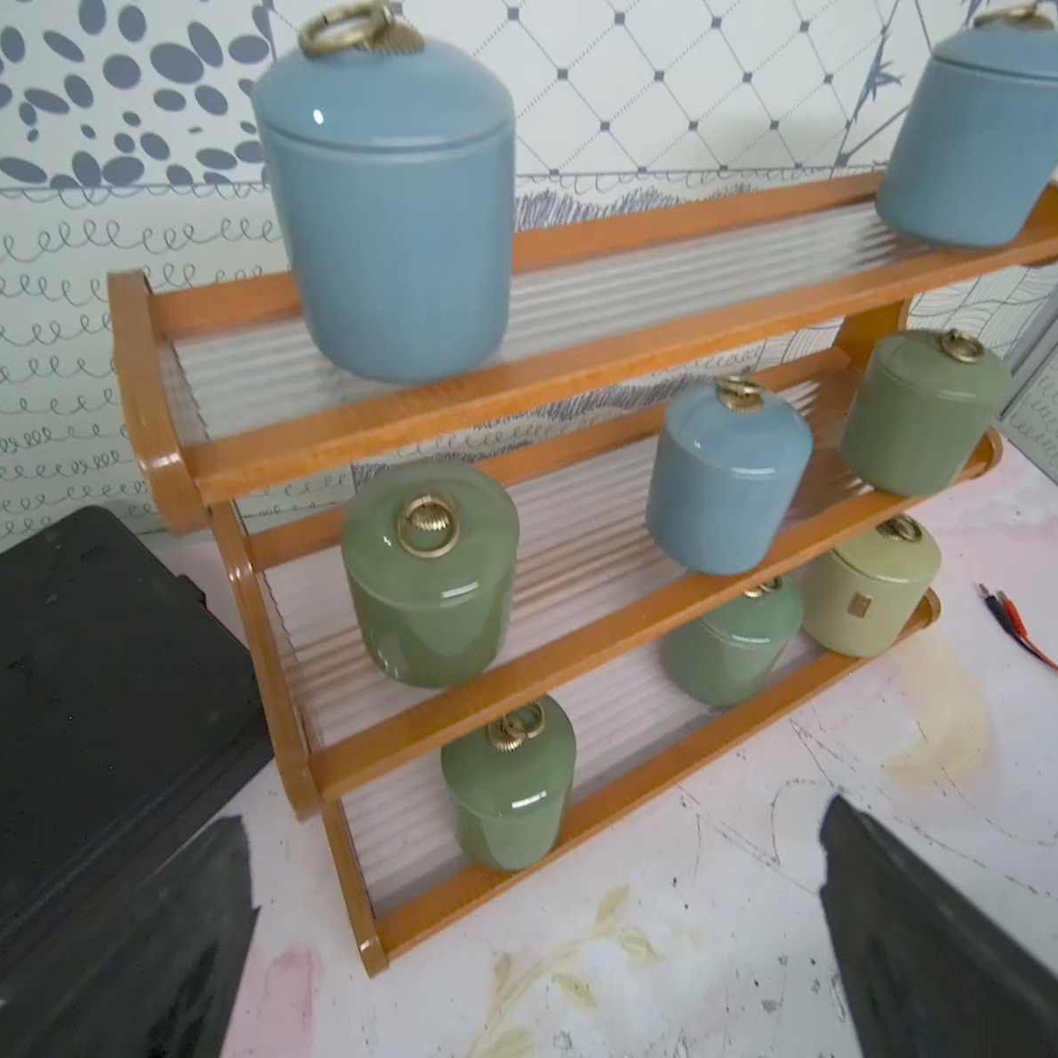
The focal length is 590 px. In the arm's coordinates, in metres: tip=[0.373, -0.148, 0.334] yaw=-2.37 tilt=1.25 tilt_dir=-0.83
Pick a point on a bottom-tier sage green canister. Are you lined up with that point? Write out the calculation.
Bottom-tier sage green canister: at (509, 769)
Spot straight below the gripper: (498, 1056)
Gap right in the image ≈ -0.001 m
Gap up in the image ≈ 0.100 m
Image right, in the arm's axes = (cos(yaw), sin(yaw)) = (cos(-2.37), sin(-2.37)) = (-0.717, -0.697)
Image up, in the arm's axes = (-sin(yaw), cos(yaw)) = (0.697, -0.717)
Move = gap right · image right + gap up · image up = -0.001 · (-0.717, -0.697) + 0.100 · (0.697, -0.717) = (0.070, -0.071) m
Goal = tip + move = (0.373, -0.148) + (0.070, -0.071) = (0.443, -0.219) m
Length of the move = √(0.070² + (-0.071)²) = 0.100 m
Lined up (within 0.02 m)? 0.100 ≥ 0.02, so no
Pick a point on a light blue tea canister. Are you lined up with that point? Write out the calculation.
Light blue tea canister: at (385, 115)
Spot straight below the gripper: (498, 1056)
Gap right in the image ≈ -0.043 m
Gap up in the image ≈ 0.144 m
Image right, in the arm's axes = (cos(yaw), sin(yaw)) = (cos(-2.37), sin(-2.37)) = (-0.717, -0.697)
Image up, in the arm's axes = (-sin(yaw), cos(yaw)) = (0.697, -0.717)
Move = gap right · image right + gap up · image up = -0.043 · (-0.717, -0.697) + 0.144 · (0.697, -0.717) = (0.131, -0.073) m
Goal = tip + move = (0.373, -0.148) + (0.131, -0.073) = (0.504, -0.221) m
Length of the move = √(0.131² + (-0.073)²) = 0.150 m
Lined up (within 0.02 m)? 0.150 ≥ 0.02, so no
